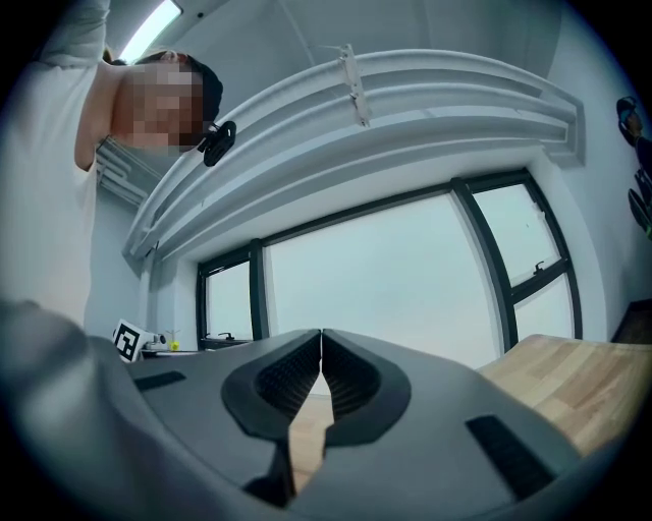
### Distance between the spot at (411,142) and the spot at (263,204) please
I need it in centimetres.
That's roughly 109.4 cm.

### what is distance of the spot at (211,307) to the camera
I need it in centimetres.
142.6 cm.

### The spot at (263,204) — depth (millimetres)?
It's roughly 1035 mm from the lens.

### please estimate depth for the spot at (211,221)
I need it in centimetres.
It's 123.8 cm away.

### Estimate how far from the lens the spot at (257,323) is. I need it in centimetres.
It's 108.3 cm away.

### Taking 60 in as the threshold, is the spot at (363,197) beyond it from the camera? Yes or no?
no

